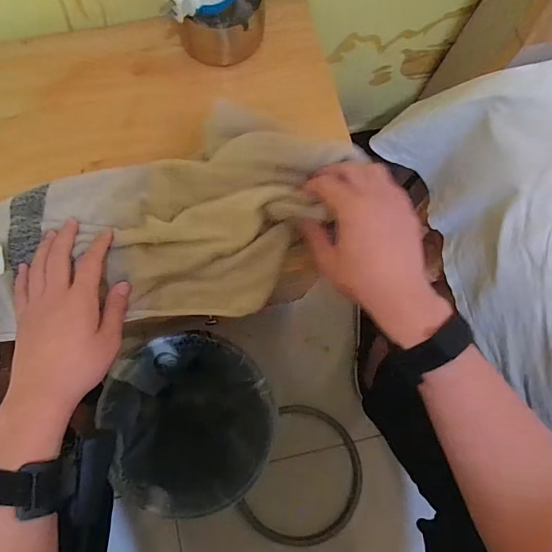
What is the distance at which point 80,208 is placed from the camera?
392mm

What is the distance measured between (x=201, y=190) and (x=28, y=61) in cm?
27.1

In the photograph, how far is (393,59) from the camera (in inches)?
26.52

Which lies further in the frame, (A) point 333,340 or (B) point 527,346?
(A) point 333,340

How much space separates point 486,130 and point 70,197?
0.50m

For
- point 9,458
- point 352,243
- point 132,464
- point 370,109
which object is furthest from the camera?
point 370,109

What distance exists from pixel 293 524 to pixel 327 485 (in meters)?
0.10

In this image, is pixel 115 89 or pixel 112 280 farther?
pixel 115 89

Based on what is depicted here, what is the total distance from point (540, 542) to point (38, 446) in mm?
354

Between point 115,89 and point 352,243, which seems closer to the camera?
point 352,243

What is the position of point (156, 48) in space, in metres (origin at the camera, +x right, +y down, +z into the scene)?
(-0.140, -0.262, 0.461)

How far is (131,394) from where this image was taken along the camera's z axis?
1.917ft

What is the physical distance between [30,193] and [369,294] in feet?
1.09

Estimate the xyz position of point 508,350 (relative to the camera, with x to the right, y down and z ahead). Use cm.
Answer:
(29.6, 9.8, 54.3)

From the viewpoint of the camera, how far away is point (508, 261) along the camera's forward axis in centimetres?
51.4

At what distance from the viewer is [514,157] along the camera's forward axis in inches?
19.54

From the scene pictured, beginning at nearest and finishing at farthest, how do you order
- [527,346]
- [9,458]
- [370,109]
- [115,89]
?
[9,458], [115,89], [527,346], [370,109]

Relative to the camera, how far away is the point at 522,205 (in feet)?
1.63

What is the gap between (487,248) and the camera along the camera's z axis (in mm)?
550

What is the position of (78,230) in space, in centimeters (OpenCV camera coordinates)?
(-19.5, -4.4, 38.4)

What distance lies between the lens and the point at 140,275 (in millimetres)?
363

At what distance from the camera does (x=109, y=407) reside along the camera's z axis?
1.806 feet
